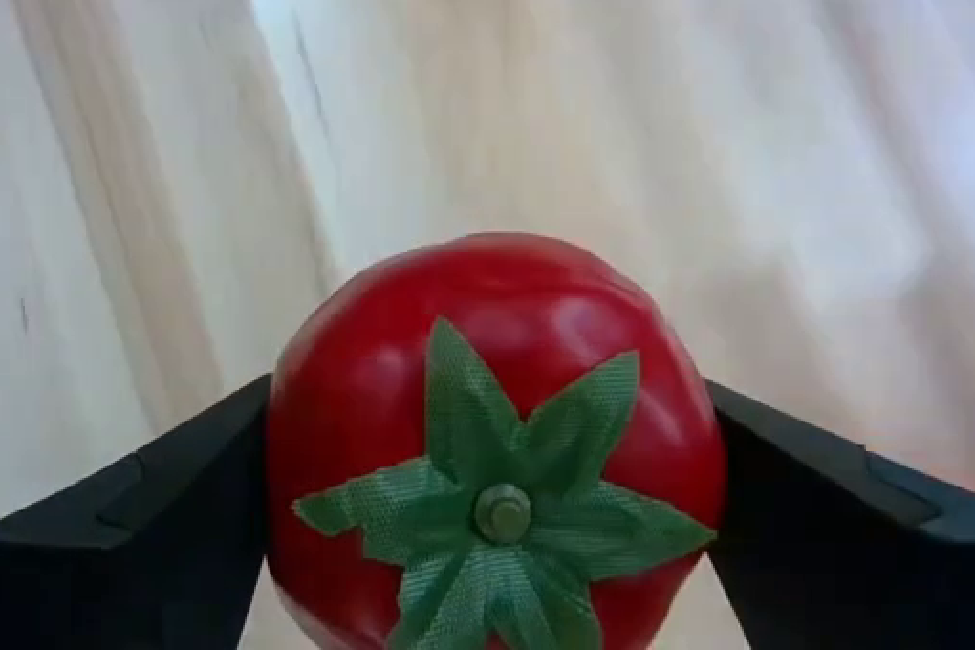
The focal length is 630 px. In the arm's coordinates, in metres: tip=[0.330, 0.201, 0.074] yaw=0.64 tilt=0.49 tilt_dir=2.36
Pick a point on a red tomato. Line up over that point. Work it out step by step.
Red tomato: at (494, 421)
Going straight down, the gripper lands at: (496, 408)
Offset right in the image ~ -0.001 m
Offset up in the image ~ 0.001 m
Image right, in the arm's axes = (cos(yaw), sin(yaw)) = (cos(0.64), sin(0.64)) = (0.802, 0.597)
Image up, in the arm's axes = (-sin(yaw), cos(yaw)) = (-0.597, 0.802)
Move = offset right * image right + offset up * image up = -0.001 * (0.802, 0.597) + 0.001 * (-0.597, 0.802) = (-0.001, 0.000) m
Goal = tip + move = (0.330, 0.201) + (-0.001, 0.000) = (0.329, 0.201) m
Distance to move = sqrt((-0.001)**2 + 0.000**2) = 0.001 m
Lined up already (within 0.02 m)? 0.001 < 0.02, so yes
